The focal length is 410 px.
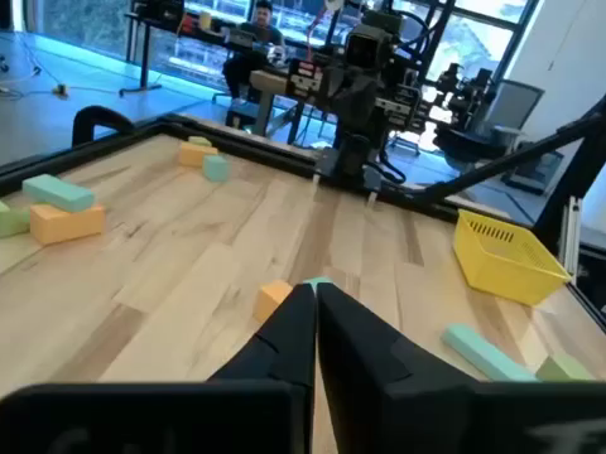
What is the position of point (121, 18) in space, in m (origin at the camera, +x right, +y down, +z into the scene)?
(-1.997, -2.299, 4.366)

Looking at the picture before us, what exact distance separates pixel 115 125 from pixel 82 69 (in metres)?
4.44

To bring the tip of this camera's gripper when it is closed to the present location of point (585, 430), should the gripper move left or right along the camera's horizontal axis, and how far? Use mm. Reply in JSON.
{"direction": "right", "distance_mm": 22}

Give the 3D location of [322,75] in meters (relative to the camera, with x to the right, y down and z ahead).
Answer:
(0.025, -0.206, 0.558)

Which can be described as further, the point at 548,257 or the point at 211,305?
the point at 548,257

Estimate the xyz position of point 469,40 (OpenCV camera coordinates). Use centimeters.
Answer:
(155.6, -175.5, 395.5)

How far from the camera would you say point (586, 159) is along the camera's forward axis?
683 mm

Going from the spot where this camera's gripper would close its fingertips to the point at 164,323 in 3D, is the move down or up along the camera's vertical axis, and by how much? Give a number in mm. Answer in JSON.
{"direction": "down", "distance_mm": 60}

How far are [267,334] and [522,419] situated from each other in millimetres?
46

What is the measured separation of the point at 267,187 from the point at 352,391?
60.8 centimetres

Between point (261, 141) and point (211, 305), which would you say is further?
point (261, 141)

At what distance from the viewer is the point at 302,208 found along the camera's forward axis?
62.6cm

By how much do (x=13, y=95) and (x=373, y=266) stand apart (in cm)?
404.3

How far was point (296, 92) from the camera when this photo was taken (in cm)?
58.6

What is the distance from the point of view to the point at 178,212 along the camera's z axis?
0.51 meters

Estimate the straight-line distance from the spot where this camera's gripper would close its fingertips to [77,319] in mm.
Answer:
269

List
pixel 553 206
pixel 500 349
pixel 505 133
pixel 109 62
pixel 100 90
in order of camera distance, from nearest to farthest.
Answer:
1. pixel 500 349
2. pixel 553 206
3. pixel 505 133
4. pixel 100 90
5. pixel 109 62

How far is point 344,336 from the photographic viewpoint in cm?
7.6

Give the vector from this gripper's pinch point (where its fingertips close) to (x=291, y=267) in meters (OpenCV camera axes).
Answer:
(-0.017, 0.026, 0.355)

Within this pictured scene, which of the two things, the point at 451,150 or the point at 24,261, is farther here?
the point at 451,150

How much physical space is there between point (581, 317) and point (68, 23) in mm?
5536

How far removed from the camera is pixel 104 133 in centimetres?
67.3

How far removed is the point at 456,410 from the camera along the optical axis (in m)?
0.04

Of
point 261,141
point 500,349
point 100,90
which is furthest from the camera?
point 100,90

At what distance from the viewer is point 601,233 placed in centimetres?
379.3

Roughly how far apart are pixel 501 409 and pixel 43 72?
16.362ft

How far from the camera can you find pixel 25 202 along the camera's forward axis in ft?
1.40
